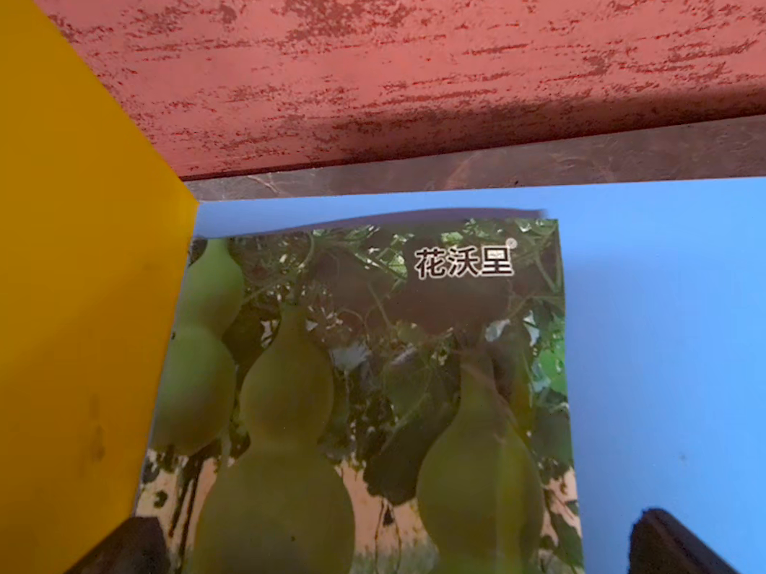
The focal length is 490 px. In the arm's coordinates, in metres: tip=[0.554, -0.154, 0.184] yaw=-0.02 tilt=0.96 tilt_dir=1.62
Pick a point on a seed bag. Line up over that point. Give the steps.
Seed bag: at (367, 402)
Where the gripper would land: (405, 536)
Error right in the picture: about -0.010 m
Error up in the picture: about 0.028 m
Picture right, in the arm's axes = (cos(yaw), sin(yaw)) = (cos(-0.02), sin(-0.02)) = (1.000, -0.020)
Picture up, in the arm's axes = (-sin(yaw), cos(yaw)) = (0.020, 1.000)
Move = error right * picture right + error up * picture up = -0.010 * (1.000, -0.020) + 0.028 * (0.020, 1.000) = (-0.009, 0.028) m
New position = tip + move = (0.554, -0.154) + (-0.009, 0.028) = (0.545, -0.126) m
Length of the move = sqrt((-0.009)^2 + 0.028^2) = 0.029 m
Lined up already (within 0.02 m)? 0.029 >= 0.02, so no
